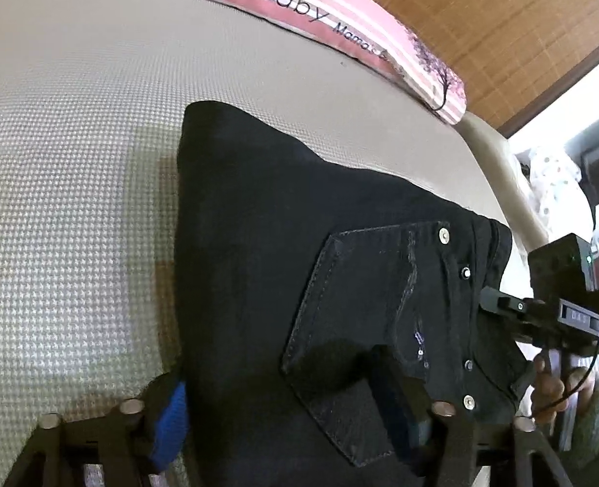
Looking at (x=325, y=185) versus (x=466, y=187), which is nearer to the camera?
(x=325, y=185)

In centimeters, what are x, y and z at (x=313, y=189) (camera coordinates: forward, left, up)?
(14.1, -0.7, 2.5)

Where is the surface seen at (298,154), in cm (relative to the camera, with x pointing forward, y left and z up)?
(14.5, 0.0, 4.4)

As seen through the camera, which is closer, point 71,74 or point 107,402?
point 107,402

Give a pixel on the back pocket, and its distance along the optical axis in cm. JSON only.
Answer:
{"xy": [374, 329], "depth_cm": 14.0}

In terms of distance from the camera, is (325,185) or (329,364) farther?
(325,185)

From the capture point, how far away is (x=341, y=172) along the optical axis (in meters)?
0.15

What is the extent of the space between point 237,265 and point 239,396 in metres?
0.05

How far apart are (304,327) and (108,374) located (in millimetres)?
84

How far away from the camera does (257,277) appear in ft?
0.38

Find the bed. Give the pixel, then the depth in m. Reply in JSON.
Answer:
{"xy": [42, 183], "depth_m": 0.106}

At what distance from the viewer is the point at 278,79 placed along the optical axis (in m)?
0.25

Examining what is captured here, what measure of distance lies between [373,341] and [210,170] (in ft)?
0.35

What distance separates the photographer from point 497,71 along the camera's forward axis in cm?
55.5

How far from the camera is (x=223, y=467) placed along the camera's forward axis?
89 millimetres

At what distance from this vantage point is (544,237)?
0.67 m

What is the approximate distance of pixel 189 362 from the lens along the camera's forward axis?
9.7 cm

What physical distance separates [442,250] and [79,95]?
25.6cm

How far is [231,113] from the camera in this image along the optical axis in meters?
0.13
